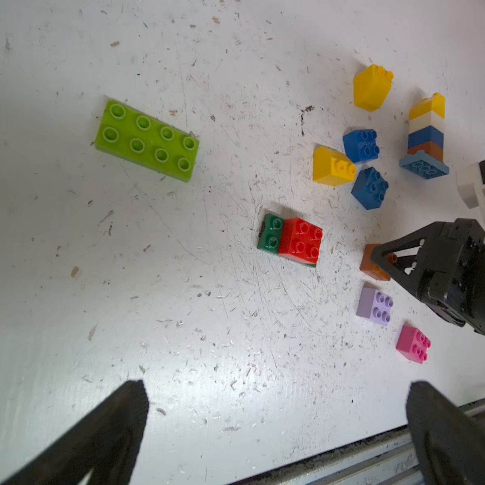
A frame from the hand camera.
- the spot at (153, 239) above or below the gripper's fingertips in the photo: above
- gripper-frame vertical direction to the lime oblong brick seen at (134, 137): up
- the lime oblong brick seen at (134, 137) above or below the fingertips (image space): above
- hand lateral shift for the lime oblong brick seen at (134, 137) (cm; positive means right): -9.8
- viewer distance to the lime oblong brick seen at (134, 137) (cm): 18.6
